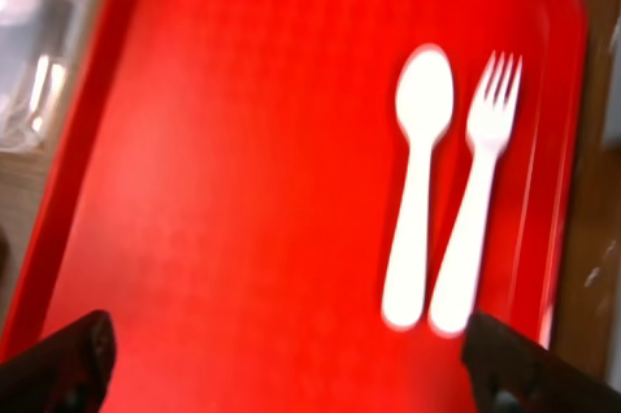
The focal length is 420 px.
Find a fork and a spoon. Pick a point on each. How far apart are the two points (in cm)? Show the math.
Fork: at (491, 114), depth ≈ 24.6 cm
Spoon: at (425, 83), depth ≈ 25.0 cm
Offset across the image ≈ 4.2 cm
Depth offset = 25.0 - 24.6 = 0.4 cm
Total distance = √(offset across the image² + depth offset²) = √(4.2² + 0.4²) = 4.2 cm
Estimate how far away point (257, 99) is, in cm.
27.1
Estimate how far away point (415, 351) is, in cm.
23.6
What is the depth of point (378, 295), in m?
0.243
